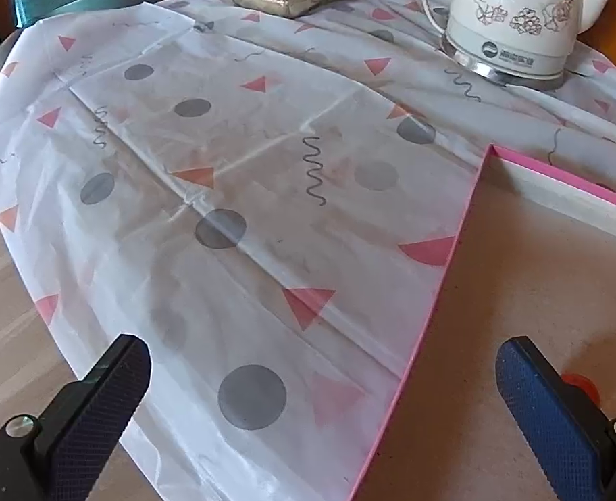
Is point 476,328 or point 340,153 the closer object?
point 476,328

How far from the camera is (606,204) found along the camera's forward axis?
22.5cm

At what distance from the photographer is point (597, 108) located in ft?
1.137

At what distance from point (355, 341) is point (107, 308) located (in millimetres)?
133

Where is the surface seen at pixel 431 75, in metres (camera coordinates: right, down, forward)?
(0.114, -0.160, 0.347)

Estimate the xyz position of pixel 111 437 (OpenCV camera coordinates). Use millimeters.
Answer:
(-47, 46, 85)

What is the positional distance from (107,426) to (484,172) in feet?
0.819

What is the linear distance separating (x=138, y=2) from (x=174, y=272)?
51.1cm

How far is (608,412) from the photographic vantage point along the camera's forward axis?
0.159m

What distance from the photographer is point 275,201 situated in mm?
249

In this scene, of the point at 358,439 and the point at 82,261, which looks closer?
the point at 358,439

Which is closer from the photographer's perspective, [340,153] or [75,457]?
[75,457]

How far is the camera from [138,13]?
460mm

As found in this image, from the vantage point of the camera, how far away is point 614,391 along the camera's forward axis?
6.52 inches

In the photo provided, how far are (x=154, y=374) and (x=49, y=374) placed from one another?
664mm

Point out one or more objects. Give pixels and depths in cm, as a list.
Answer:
- patterned plastic tablecloth (204,164): 26.8 cm

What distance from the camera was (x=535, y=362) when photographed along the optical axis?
9.1 cm

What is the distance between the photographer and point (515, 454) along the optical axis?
152 millimetres
